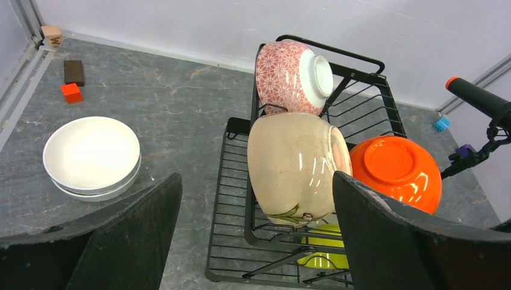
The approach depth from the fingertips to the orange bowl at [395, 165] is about 7.2 cm.
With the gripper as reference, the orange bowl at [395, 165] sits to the right.
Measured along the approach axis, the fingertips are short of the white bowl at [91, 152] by 15.2 cm.
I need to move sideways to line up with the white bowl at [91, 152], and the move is 24.2 cm to the left.
